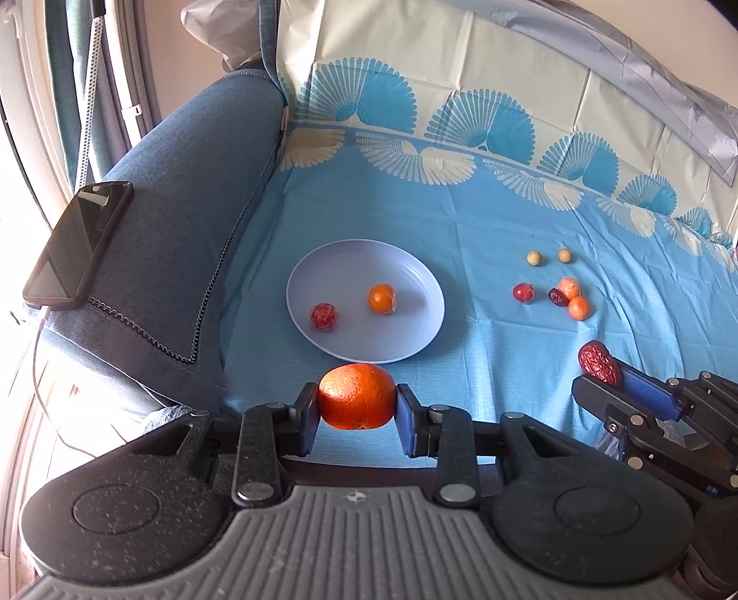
Where should a robot be, right or left of the dark phone, to push it away from the side edge of the picture it's nearest?
Options: right | left
Answer: left
If you index the photo as a matrix with rows counted from the top, does the dark phone sit in an earlier row than the date?
Options: yes | no
Answer: yes
Taking x as the pixel column, increasing rightward, which object would argmin over x return: the orange tangerine seen at 355,396 or the date?
Options: the date | the orange tangerine
Answer: the orange tangerine
If the date were dragged vertically to the bottom of the photo, would the bottom-right quarter contain it?
Options: yes | no
Answer: yes
